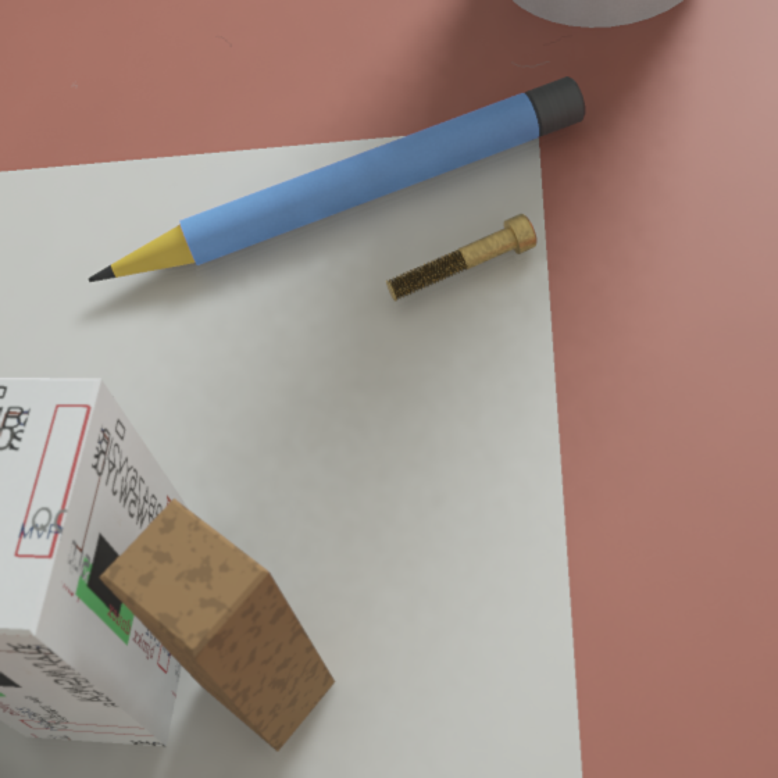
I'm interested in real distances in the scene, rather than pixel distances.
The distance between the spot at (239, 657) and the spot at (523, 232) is 5.4 inches.
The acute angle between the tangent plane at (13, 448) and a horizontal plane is 0 degrees.
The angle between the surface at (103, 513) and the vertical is 0 degrees.
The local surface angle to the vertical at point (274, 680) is 0 degrees.
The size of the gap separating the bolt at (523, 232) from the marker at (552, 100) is 0.9 inches.
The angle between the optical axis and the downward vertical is 32 degrees.
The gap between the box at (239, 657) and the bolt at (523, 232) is 3.4 inches.
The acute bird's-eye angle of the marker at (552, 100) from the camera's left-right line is 20 degrees.
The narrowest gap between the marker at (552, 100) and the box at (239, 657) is 3.9 inches.
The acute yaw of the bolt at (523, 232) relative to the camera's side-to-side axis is 24 degrees.
